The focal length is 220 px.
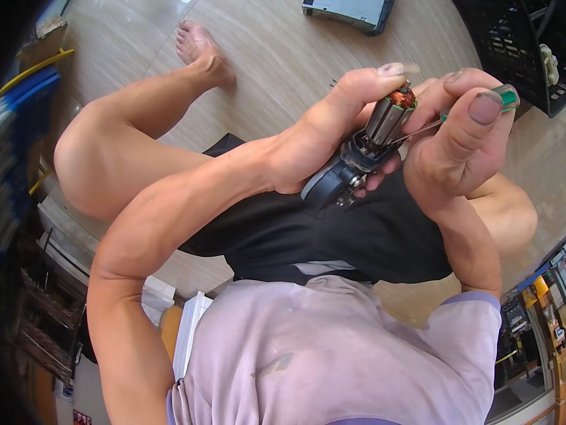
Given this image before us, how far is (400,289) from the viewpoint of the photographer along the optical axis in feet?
4.056

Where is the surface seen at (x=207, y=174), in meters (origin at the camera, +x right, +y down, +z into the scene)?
(-0.062, -0.030, 0.167)

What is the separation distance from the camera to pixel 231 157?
0.535 feet

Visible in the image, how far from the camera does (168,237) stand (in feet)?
0.603

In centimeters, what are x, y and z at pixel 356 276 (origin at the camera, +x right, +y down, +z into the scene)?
(14.9, 13.0, 41.1)

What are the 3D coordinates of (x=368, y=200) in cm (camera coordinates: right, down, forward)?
(14.7, -2.0, 35.3)

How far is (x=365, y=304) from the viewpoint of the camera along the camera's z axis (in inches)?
13.01

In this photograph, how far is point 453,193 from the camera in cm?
11.0

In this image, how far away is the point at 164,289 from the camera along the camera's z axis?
1140mm

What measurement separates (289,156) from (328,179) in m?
0.044

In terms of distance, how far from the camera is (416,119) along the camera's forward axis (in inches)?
4.27

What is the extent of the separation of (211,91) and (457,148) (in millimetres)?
575

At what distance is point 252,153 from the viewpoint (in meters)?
0.158

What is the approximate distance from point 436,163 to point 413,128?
0.028m

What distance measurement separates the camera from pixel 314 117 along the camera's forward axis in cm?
12.2
